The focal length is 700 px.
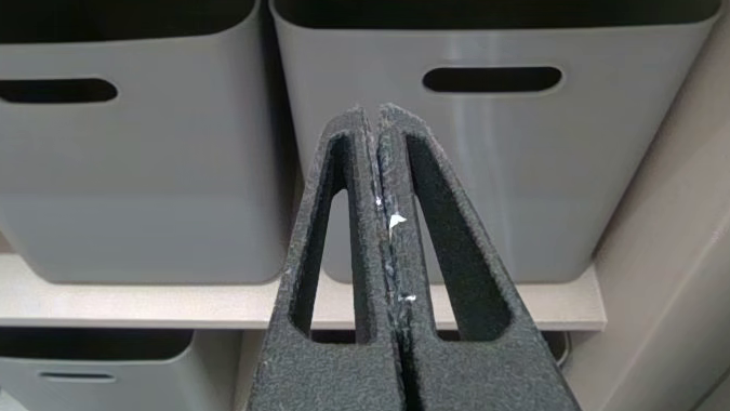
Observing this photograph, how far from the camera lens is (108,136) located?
1.433 feet

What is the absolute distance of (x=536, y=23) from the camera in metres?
0.377

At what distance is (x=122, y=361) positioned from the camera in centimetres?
72.8

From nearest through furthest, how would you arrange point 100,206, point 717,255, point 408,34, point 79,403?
point 408,34 → point 717,255 → point 100,206 → point 79,403

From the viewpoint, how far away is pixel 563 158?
1.508 feet

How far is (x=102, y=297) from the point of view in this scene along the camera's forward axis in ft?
1.988

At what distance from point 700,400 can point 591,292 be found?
0.111m

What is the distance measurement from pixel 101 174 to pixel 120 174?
14 mm

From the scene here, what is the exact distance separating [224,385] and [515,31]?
2.074 ft

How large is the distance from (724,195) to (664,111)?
0.060 meters

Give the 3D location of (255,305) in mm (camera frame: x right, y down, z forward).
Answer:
(-94, 86, 603)

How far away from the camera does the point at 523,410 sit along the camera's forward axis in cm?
7.8

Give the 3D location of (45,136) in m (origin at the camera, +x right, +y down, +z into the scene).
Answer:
(-0.207, -0.044, 0.437)

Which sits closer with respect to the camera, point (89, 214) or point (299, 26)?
point (299, 26)

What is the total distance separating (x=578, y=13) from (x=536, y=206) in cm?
14.6

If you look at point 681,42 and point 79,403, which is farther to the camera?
point 79,403

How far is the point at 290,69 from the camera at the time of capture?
0.403 meters

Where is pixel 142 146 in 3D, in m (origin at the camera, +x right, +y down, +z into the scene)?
(-0.146, -0.038, 0.446)

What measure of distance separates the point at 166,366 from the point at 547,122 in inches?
17.96

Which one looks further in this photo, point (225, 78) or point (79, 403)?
point (79, 403)

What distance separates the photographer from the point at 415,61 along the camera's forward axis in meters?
0.386

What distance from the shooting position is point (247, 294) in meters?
0.609

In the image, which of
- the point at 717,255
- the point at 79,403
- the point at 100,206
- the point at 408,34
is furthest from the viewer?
the point at 79,403
